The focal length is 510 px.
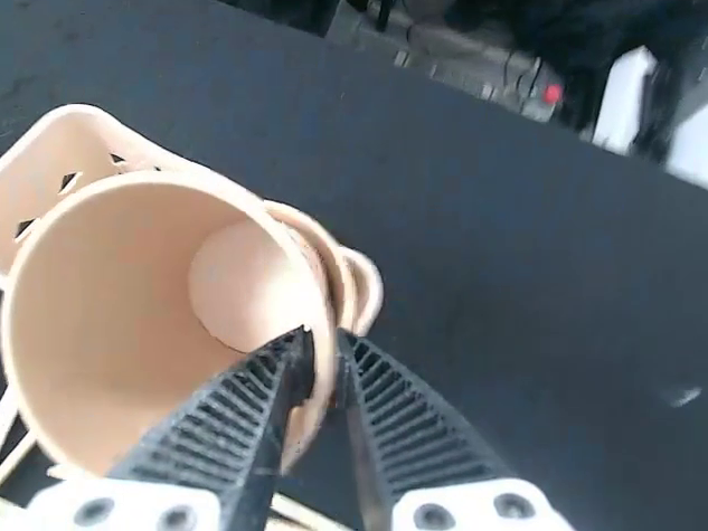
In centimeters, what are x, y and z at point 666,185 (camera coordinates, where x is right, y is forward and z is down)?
(22.3, 36.7, -5.8)

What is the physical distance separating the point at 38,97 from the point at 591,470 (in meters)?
0.447

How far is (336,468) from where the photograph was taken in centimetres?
31.3

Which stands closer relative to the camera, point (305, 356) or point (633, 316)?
point (305, 356)

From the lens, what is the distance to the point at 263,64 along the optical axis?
370 millimetres

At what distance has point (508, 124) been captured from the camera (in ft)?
1.215

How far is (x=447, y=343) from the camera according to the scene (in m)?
0.337

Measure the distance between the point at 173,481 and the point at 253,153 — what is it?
296mm

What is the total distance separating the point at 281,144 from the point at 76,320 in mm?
229

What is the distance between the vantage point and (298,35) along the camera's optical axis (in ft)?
1.239

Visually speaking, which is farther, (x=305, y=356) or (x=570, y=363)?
(x=570, y=363)

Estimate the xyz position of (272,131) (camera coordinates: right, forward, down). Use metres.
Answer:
(-0.058, 0.358, -0.095)

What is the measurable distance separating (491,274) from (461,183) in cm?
6.7

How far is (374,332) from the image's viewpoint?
0.334m

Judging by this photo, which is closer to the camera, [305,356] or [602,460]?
[305,356]

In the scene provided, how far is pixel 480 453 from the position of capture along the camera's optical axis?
8.8 cm

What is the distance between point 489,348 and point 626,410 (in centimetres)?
9.6

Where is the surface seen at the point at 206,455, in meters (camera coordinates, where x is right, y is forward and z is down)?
(-0.025, 0.088, 0.033)

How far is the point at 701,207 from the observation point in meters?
0.364

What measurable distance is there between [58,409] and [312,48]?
31.3cm

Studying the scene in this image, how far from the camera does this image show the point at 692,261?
35.5 centimetres
